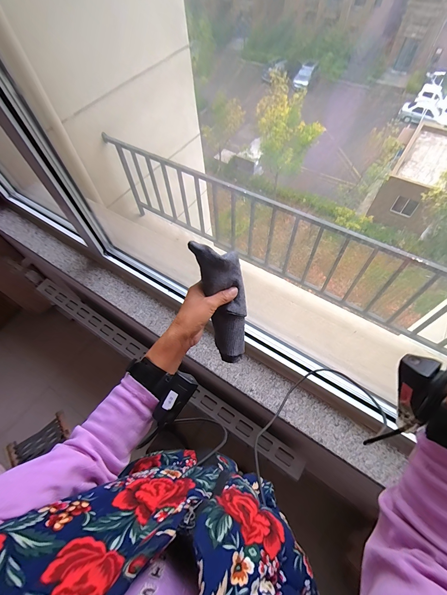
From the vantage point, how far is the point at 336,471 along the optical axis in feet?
2.457

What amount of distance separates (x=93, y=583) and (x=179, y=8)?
7.740ft

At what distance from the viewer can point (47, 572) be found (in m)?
0.167

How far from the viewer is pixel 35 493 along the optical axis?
239 mm

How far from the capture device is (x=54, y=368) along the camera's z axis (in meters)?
1.569

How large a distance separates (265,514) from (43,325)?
5.429ft

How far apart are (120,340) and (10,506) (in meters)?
0.817

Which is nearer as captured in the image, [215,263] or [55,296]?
[215,263]

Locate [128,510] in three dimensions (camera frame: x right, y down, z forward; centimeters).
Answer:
(-8.1, 18.1, 23.0)

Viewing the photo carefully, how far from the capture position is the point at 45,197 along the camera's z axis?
1.140m

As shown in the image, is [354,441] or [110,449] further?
[354,441]

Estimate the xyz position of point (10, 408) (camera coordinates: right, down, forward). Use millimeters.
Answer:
(-1146, 596, 1461)

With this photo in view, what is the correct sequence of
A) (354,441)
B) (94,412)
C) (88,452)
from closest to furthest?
(88,452)
(94,412)
(354,441)

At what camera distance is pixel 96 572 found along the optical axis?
17.4 cm

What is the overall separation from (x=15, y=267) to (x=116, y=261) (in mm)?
669

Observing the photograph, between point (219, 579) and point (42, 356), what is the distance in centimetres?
171.8

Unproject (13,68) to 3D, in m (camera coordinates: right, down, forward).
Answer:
(-0.726, -0.793, 0.940)

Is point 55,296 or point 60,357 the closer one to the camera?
point 55,296

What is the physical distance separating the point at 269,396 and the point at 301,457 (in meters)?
0.257

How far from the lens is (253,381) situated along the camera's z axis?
2.337 ft

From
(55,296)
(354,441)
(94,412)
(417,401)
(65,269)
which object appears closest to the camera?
(417,401)

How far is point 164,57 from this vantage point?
5.293 feet

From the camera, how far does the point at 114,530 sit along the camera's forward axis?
8.15 inches
